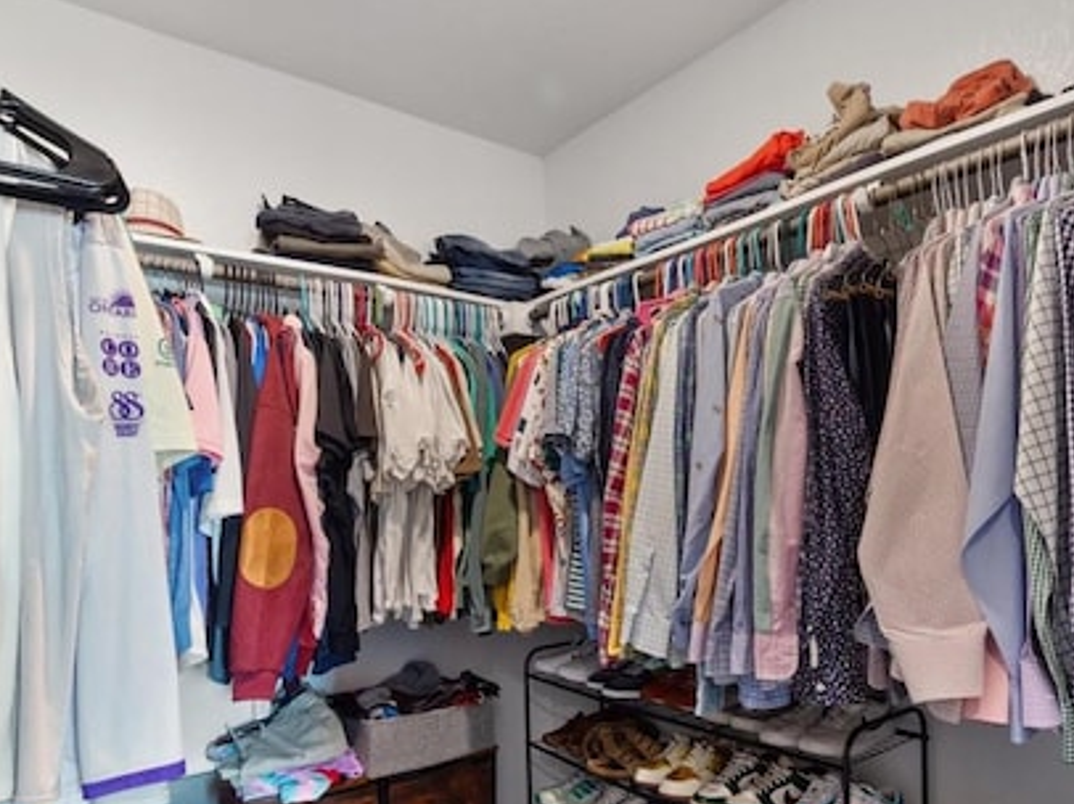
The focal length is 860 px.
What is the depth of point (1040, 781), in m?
1.571
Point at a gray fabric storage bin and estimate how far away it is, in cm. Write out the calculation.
Pixel: (421, 739)
Edges: (355, 749), (495, 723)
Apparent size = √((495 − 355)² + (749 − 723)²) = 142 px
Real size ≈ 34.4 cm
Distance from the camera = focal length × real size ÷ apparent size = 860 × 34.4 ÷ 142 = 208.3 cm
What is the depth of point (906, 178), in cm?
139.5
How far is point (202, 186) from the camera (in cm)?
210.1
